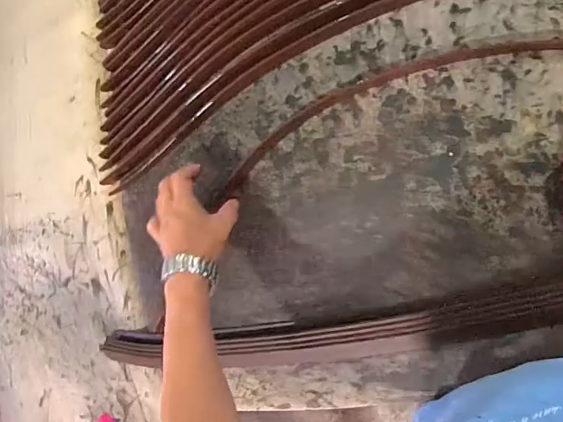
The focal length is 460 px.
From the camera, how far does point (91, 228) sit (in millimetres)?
742

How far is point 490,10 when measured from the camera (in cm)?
45.8

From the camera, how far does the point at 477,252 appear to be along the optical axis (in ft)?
1.600

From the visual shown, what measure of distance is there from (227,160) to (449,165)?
28.6cm

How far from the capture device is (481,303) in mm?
487

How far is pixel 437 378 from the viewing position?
51.6 centimetres

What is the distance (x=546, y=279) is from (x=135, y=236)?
23.29 inches

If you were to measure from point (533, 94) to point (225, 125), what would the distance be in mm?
392

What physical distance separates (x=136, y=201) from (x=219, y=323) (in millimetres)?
222

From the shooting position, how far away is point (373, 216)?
53.3 cm

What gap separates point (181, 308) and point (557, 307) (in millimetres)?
425

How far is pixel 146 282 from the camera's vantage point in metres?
0.706

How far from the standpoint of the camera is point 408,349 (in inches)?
20.90

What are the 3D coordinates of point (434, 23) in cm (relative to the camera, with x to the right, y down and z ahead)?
(17.0, -22.5, 48.6)

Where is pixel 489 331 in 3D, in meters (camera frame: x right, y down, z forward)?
(0.241, 0.147, 0.489)

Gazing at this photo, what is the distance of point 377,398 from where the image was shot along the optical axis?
1.809 feet

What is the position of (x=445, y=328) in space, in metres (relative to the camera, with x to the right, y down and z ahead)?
(0.192, 0.143, 0.509)
